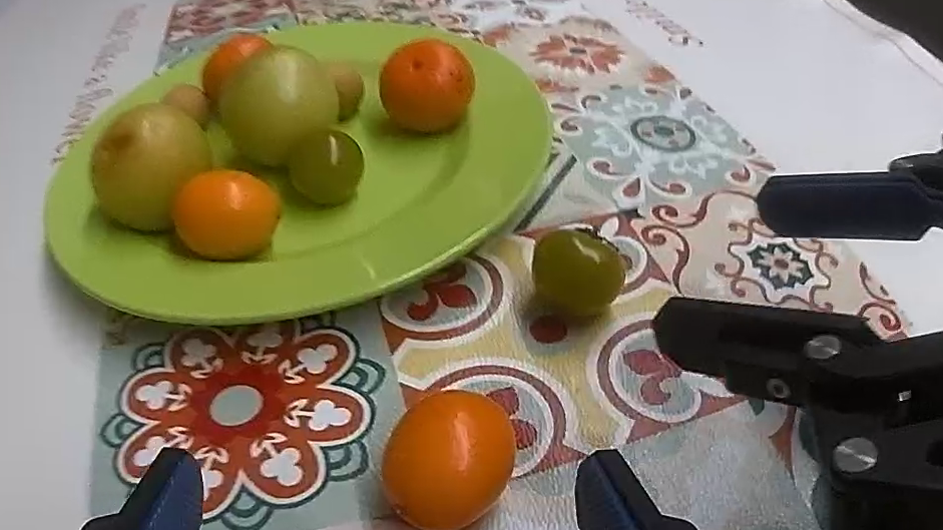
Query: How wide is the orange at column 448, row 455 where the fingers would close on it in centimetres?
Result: Approximately 3.0 centimeters.
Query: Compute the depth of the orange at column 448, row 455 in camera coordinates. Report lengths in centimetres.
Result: Approximately 13.7 centimeters.
